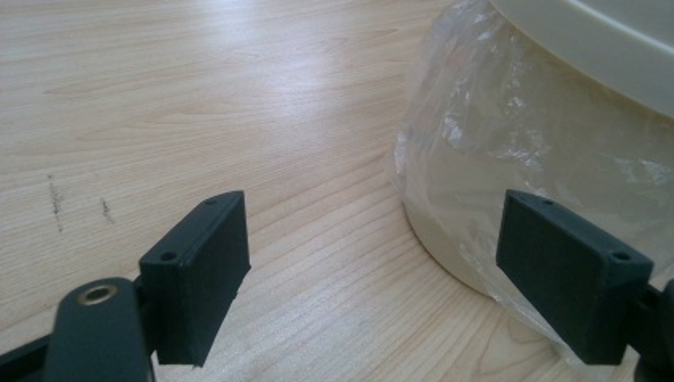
Say which is more distant from the camera: point 306,279 or point 557,37.
=> Looks like point 306,279.
Which is more close to camera, point 647,268 or point 639,234?
=> Point 647,268, it seems.
does point 546,116 sit closer to the lens than point 107,175 does
Return a boolean.
=> true
What's the distance from my viewpoint to point 601,26?
=> Roughly 9.2 cm.
Taking depth into account, what's the distance between point 639,234 and point 647,268?
=> It comes to 7.0 cm.
